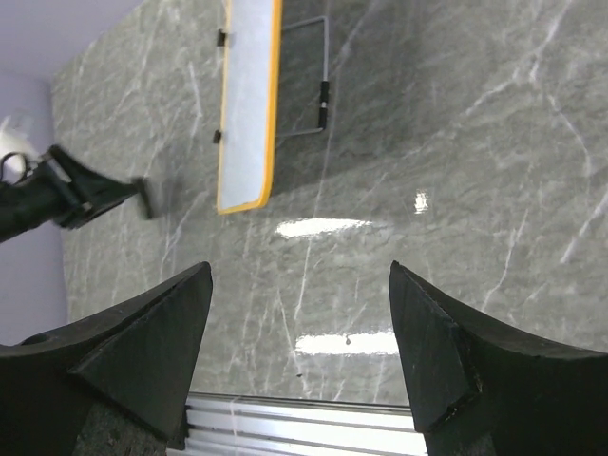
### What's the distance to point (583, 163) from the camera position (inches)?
It's 13.3 inches away.

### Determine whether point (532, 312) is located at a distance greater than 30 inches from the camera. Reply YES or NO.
NO

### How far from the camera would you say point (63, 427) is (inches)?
About 2.6 inches from the camera.

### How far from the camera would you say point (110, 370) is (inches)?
Around 3.0 inches.

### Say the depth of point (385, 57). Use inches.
It's about 17.4 inches away.

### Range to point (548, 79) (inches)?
14.0 inches or so.

